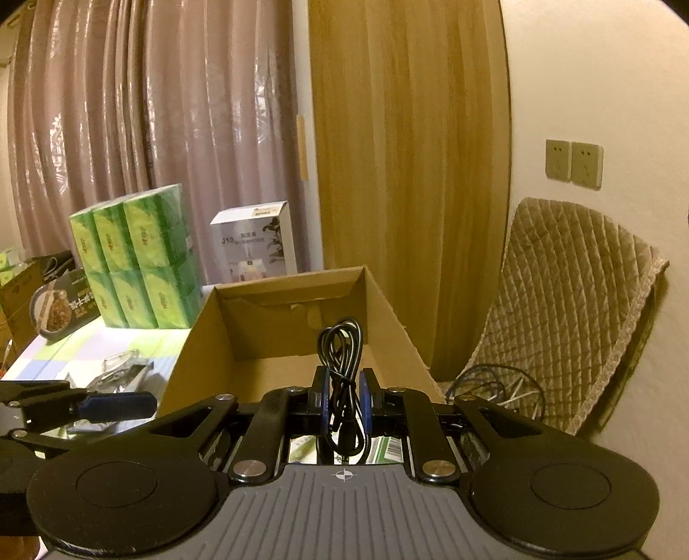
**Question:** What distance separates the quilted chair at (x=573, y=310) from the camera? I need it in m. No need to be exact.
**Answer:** About 0.50 m.

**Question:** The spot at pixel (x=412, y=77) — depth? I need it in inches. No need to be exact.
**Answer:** About 23 in.

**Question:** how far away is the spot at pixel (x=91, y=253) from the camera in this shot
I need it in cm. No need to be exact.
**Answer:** About 49 cm.

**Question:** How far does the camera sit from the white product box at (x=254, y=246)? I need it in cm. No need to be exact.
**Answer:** About 56 cm.

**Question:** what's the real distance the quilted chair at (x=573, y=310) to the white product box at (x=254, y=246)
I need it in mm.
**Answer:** About 611 mm.

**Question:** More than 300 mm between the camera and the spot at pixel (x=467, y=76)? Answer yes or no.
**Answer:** Yes.

